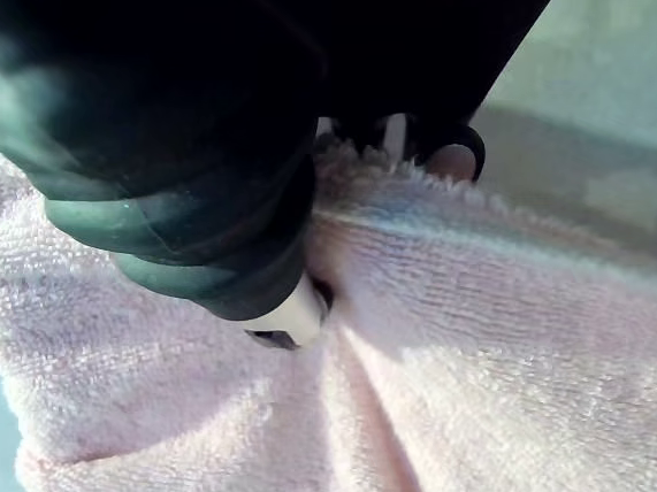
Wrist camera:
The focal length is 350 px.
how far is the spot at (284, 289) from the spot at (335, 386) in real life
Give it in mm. Around 56 millimetres.
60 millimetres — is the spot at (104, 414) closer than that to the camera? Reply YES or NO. NO.
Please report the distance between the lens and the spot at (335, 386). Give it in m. Around 0.113 metres.
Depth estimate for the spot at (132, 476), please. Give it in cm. Around 10.3 centimetres.
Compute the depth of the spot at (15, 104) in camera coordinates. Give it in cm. Around 4.1 centimetres.
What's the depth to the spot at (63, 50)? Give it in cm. Around 3.9 centimetres.
